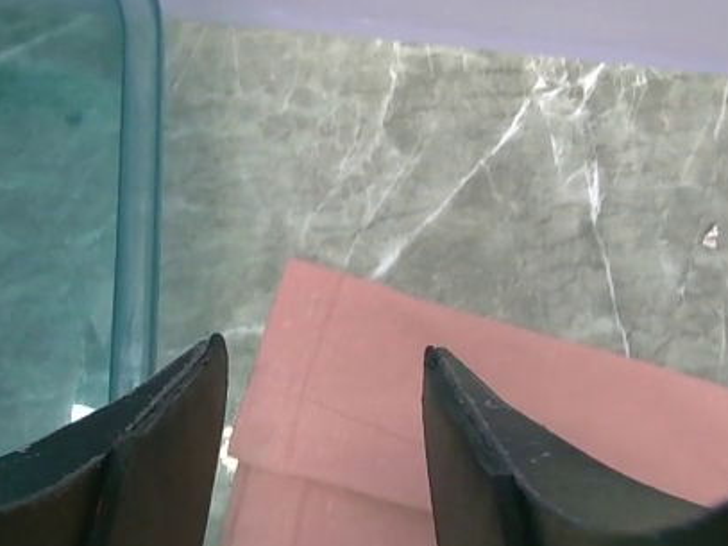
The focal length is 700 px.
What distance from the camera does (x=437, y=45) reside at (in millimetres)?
362

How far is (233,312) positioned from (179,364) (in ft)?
0.630

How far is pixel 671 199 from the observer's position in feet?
1.139

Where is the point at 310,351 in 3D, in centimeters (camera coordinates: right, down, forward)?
(-2.4, 3.5, 31.4)

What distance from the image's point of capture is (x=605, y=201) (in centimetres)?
34.5

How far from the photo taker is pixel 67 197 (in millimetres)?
328

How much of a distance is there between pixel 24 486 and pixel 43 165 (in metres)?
0.293

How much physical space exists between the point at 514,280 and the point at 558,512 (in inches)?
10.76

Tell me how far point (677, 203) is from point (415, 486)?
0.617ft

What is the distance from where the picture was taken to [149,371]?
0.754 feet

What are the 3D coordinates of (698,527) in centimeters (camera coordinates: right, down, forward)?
(1.9, 1.4, 3.9)

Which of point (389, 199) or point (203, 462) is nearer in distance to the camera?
point (203, 462)

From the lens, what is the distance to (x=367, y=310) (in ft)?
1.053

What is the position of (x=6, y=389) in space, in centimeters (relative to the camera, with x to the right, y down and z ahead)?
(-15.7, 5.1, 30.3)

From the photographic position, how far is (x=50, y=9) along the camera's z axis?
353 mm

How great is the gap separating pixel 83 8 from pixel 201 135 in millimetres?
93

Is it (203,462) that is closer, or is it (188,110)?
(203,462)

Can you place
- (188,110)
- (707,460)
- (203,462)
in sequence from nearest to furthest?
(203,462) → (707,460) → (188,110)

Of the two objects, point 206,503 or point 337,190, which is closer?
point 206,503

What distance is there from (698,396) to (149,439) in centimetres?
29.1

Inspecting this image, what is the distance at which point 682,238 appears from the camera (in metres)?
0.342

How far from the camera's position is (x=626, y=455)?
12.23 inches

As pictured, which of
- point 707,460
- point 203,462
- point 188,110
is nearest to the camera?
point 203,462
